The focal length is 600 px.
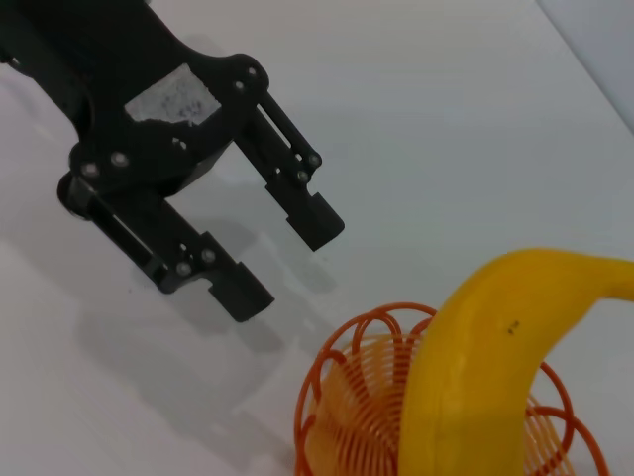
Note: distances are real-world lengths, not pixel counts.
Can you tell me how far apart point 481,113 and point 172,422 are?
29.9 cm

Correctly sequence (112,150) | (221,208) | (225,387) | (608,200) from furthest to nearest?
(608,200) > (221,208) > (225,387) > (112,150)

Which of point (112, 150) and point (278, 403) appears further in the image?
point (278, 403)

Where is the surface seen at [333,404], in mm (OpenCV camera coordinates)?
(4, 66, 241)

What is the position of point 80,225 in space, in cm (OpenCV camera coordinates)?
(-11.9, -0.7, 29.5)

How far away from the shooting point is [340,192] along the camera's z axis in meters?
0.348

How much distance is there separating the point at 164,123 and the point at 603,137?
37.7 cm

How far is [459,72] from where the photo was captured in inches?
17.76

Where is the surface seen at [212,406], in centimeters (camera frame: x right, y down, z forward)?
(-4.7, 7.1, 25.6)

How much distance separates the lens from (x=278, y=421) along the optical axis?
0.846ft

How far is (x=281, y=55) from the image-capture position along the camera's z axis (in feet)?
1.363

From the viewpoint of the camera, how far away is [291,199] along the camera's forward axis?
8.47 inches

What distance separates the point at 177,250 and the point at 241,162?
189 millimetres

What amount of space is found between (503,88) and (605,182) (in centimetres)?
10.2

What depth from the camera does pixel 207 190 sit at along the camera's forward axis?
327mm

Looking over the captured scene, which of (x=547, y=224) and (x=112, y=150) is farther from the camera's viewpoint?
(x=547, y=224)

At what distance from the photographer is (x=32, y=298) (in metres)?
0.267

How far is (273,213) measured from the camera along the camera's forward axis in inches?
12.90

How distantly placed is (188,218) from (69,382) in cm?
10.0

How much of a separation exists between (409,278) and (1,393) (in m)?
0.196

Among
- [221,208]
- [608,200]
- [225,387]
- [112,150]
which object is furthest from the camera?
[608,200]

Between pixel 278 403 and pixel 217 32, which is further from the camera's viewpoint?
pixel 217 32

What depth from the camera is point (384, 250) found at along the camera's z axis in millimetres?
329
